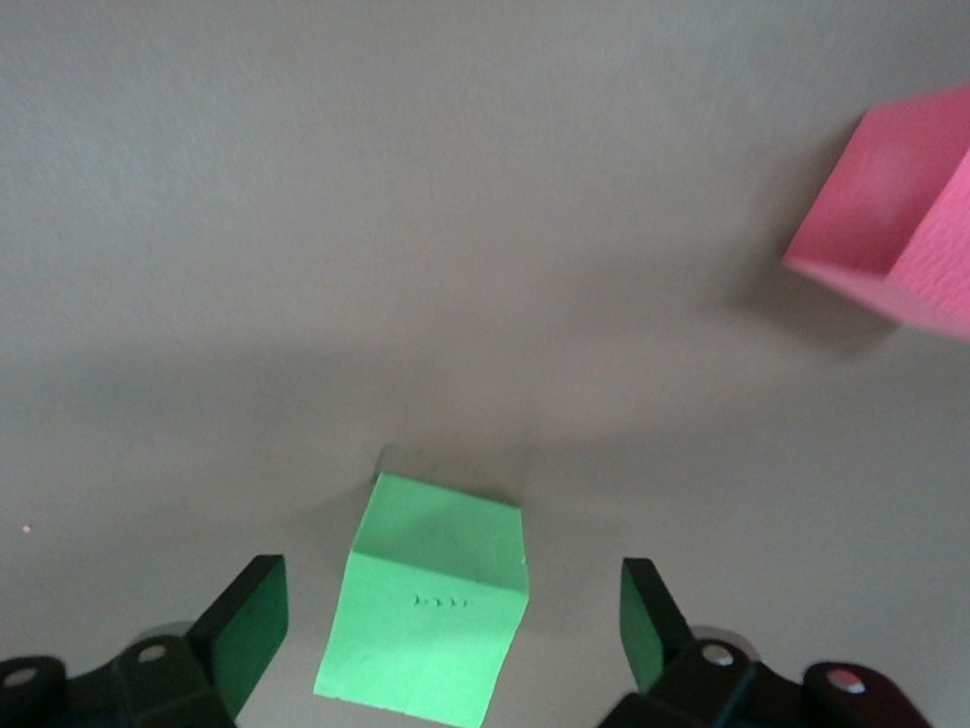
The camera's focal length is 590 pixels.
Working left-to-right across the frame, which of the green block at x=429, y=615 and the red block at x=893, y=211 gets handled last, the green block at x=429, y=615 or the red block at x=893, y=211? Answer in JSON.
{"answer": "the red block"}
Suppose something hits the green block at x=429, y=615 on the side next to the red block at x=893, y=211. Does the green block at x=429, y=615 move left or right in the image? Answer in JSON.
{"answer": "left"}
